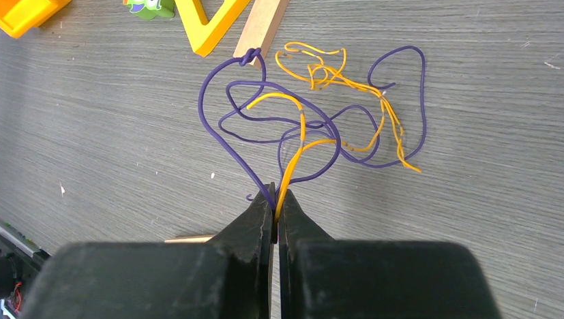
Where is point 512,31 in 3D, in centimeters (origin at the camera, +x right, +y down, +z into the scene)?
(14.5, -8.1, 18.4)

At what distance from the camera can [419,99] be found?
20.7 centimetres

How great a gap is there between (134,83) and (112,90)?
44 mm

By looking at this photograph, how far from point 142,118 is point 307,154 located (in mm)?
213

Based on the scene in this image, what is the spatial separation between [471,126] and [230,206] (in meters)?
0.20

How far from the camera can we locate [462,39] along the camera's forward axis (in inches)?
7.72

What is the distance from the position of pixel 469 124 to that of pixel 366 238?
0.347 ft

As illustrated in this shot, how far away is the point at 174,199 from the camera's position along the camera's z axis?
0.32 metres

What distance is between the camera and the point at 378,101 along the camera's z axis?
0.722ft

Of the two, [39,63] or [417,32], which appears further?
[39,63]

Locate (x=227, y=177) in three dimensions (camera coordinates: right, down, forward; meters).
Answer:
(-0.052, 0.017, 0.283)

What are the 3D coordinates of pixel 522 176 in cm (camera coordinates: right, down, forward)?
(14.8, 1.1, 17.9)

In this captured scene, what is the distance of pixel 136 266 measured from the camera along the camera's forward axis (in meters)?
0.03

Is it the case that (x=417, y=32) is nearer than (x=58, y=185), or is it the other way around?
(x=417, y=32)

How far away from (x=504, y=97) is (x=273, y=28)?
0.597 feet

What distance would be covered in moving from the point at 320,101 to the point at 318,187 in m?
0.07

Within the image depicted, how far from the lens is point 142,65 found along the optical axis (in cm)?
34.6

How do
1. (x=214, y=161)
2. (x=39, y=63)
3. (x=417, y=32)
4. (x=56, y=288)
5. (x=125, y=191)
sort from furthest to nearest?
(x=39, y=63)
(x=125, y=191)
(x=214, y=161)
(x=417, y=32)
(x=56, y=288)

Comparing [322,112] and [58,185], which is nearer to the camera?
[322,112]

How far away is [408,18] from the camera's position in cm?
21.2

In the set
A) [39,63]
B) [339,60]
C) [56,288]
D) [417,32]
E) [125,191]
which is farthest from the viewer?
[39,63]

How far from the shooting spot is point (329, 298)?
1.19 inches

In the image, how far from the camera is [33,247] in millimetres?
453
